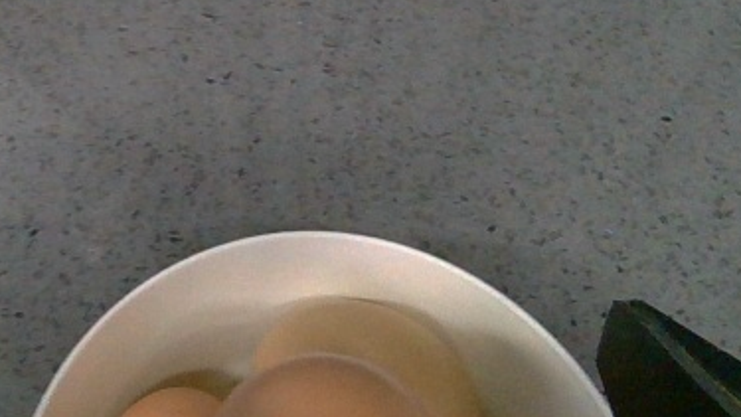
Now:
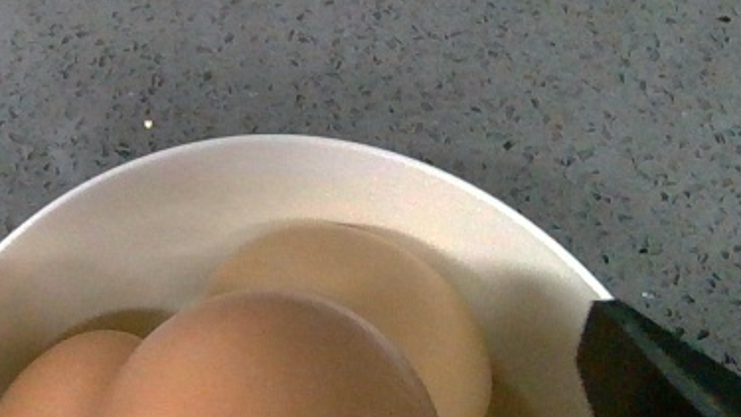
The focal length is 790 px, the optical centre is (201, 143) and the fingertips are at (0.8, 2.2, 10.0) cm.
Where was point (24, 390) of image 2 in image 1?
out of view
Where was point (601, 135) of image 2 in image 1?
[568, 218]
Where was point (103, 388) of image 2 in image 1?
out of view
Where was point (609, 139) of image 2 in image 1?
[574, 222]
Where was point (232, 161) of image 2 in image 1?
[275, 252]
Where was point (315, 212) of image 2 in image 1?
[342, 291]
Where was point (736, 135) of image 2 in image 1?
[677, 217]
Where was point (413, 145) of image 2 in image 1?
[414, 229]
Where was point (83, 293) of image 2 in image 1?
[160, 359]
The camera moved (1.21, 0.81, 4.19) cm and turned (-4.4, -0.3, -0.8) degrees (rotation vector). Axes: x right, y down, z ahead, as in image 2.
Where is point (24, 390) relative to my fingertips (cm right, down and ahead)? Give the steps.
Match in image 1: out of view, so can't triangulate
Depth by eye ≈ 12.5 cm
Right of the camera = (x − centre x) × depth / focal length = (24 − 201) × 12.5 / 790 = -2.8 cm
Down from the camera = (y − centre y) × depth / focal length = (390 − 143) × 12.5 / 790 = 3.9 cm
From the fingertips = (right, down, depth) − fingertips = (-2.8, 3.9, 12.5) − (0.8, 2.2, 10.0) = (-3.6, 1.7, 2.5) cm
If I closed now, would that point be between the fingertips? no
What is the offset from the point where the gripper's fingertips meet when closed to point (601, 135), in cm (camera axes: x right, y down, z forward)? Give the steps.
Match in image 1: (568, 218)
Lens distortion: small
Corrected for the turn = (568, 218) rotated by (4.4, 0.3, 0.8) degrees = (571, 162)
Shift in x = 571 − 601 = -30 px
Pixels from centre = 571 − 201 = 370 px
Depth = (focal length × move right − pixels from centre × move ahead) / shift = (790 × 1.21 − 370 × 4.19) / (-30) = (955.9 − 1550.3) / (-30) = -594.4 / (-30) = 19.8 cm
Right of the camera = (x − centre x) × depth / focal length = (601 − 201) × 19.8 / 790 = 10.0 cm
Down from the camera = (y − centre y) × depth / focal length = (135 − 143) × 19.8 / 790 = -0.2 cm
From the fingertips = (right, down, depth) − fingertips = (10.0, -0.2, 19.8) − (0.8, 2.2, 10.0) = (9.2, -2.4, 9.8) cm
If I closed now, would that point be between the fingertips? no
